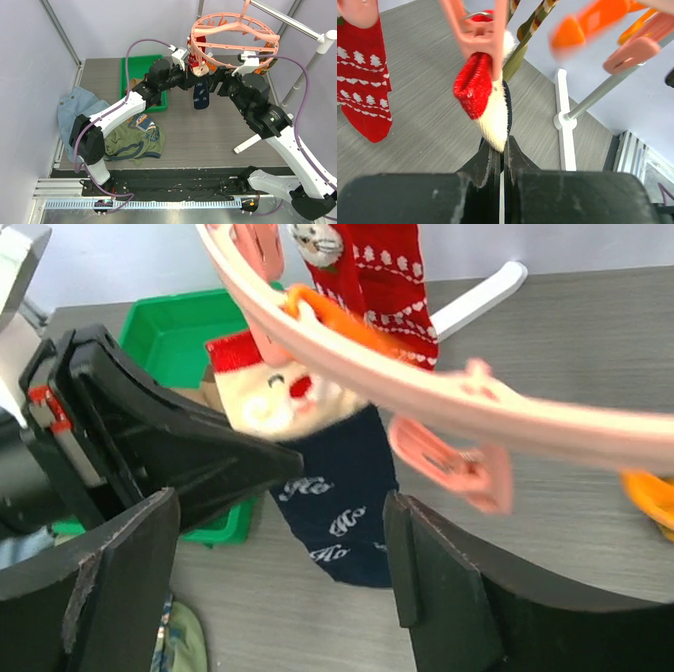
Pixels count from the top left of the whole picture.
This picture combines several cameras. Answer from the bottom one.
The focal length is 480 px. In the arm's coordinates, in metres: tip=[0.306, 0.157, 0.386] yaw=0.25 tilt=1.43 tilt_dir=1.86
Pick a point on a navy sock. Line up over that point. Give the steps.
Navy sock: at (345, 508)
Where the gripper would land: (406, 662)
Error right in the picture: about -0.007 m
Error up in the picture: about 0.062 m
Picture right, in the arm's axes = (cos(yaw), sin(yaw)) = (cos(0.25), sin(0.25)) = (0.969, 0.247)
Picture up, in the arm's axes = (-sin(yaw), cos(yaw)) = (-0.247, 0.969)
Move = error right * picture right + error up * picture up = -0.007 * (0.969, 0.247) + 0.062 * (-0.247, 0.969) = (-0.022, 0.058) m
Target = tip + move = (0.306, 0.157) + (-0.022, 0.058) = (0.284, 0.215) m
Distance to move = sqrt((-0.022)^2 + 0.058^2) = 0.062 m
Lined up to begin with (within 0.02 m)? 0.062 >= 0.02, so no
